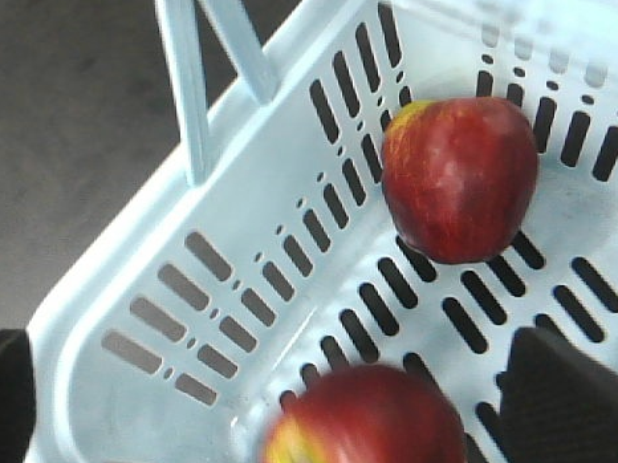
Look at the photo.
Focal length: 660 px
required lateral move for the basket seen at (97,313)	left
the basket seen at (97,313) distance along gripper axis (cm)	11.9
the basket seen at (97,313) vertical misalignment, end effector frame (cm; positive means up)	-5.4
